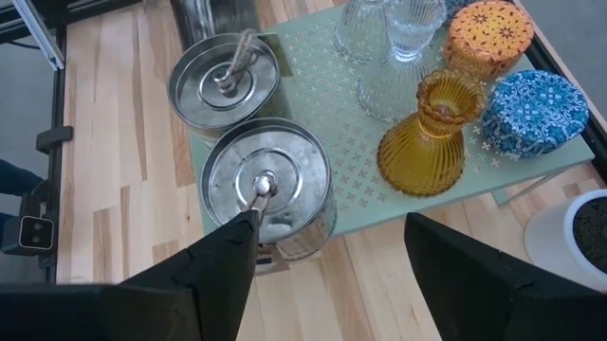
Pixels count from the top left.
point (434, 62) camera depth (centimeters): 27
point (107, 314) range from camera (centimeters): 4
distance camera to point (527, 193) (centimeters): 37
